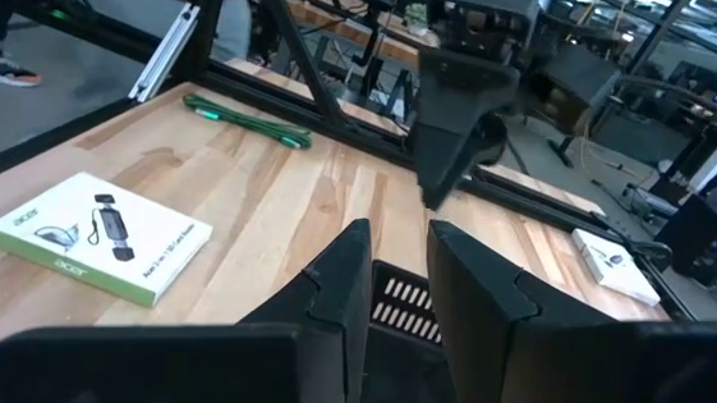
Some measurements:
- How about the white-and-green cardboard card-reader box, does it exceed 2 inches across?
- Yes
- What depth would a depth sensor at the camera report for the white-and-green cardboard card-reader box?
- 11.5 inches
